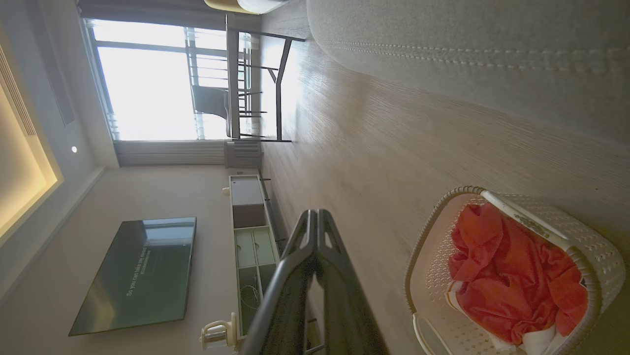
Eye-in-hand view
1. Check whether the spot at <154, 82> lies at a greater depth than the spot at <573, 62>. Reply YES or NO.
YES
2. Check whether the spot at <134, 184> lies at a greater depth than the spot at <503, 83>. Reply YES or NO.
YES
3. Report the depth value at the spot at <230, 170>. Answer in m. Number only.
3.65
